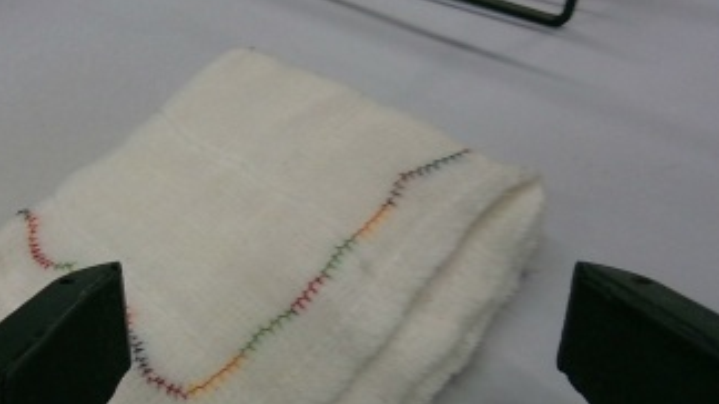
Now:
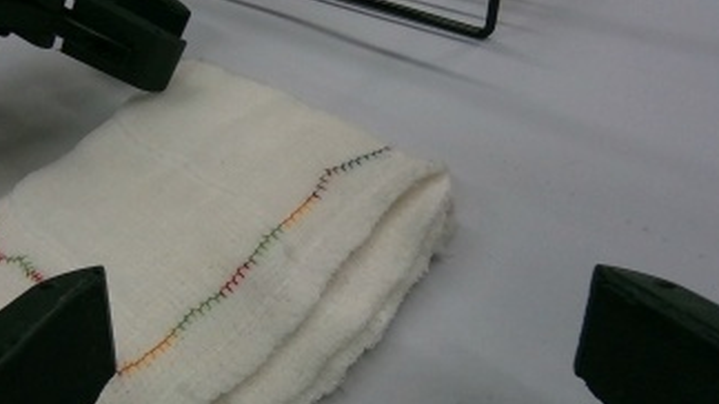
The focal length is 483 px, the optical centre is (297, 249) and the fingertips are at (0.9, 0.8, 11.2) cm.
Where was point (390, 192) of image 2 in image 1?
[476, 202]
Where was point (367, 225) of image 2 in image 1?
[452, 238]
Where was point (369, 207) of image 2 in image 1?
[453, 218]
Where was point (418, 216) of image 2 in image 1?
[509, 229]
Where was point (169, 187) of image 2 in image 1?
[228, 191]
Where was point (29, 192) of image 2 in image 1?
[75, 192]
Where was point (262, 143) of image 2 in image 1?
[328, 143]
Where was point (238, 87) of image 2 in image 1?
[296, 80]
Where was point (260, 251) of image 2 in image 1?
[334, 265]
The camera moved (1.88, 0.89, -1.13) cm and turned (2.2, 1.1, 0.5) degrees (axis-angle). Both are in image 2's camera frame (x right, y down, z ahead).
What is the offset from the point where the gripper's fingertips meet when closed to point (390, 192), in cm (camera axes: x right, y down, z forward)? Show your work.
In image 1: (476, 202)
Lens distortion: small
Without the rotation = (476, 202) rotated by (-2.2, -1.1, -0.5) degrees = (465, 219)
Disparity in x = 465 - 390 = 75 px
Pixels from centre = 465 - 297 = 168 px
Depth = (focal length · move right - pixels from centre · move ahead) / disparity = (483 · 1.88 - 168 · (-1.13)) / 75 = (908.04 - (-189.84)) / 75 = 1097.88 / 75 = 14.6 cm
Right of the camera = (x - centre x) · depth / focal length = (390 - 297) · 14.6 / 483 = 2.8 cm
Down from the camera = (y - centre y) · depth / focal length = (192 - 249) · 14.6 / 483 = -1.7 cm
Offset = (right, down, depth) - fingertips = (2.8, -1.7, 14.6) - (0.9, 0.8, 11.2) = (1.9, -2.5, 3.4) cm
Would closing now pinch that exact spot? no
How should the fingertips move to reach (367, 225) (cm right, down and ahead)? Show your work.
In image 1: (452, 238)
Lens distortion: small
Without the rotation = (452, 238) rotated by (-2.2, -1.1, -0.5) degrees = (442, 255)
Disparity in x = 442 - 367 = 75 px
Pixels from centre = 442 - 297 = 145 px
Depth = (focal length · move right - pixels from centre · move ahead) / disparity = (483 · 1.88 - 145 · (-1.13)) / 75 = (908.04 - (-163.85)) / 75 = 1071.89 / 75 = 14.3 cm
Right of the camera = (x - centre x) · depth / focal length = (367 - 297) · 14.3 / 483 = 2.1 cm
Down from the camera = (y - centre y) · depth / focal length = (225 - 249) · 14.3 / 483 = -0.7 cm
Offset = (right, down, depth) - fingertips = (2.1, -0.7, 14.3) - (0.9, 0.8, 11.2) = (1.2, -1.5, 3.1) cm
Would closing now pinch that exact spot? no
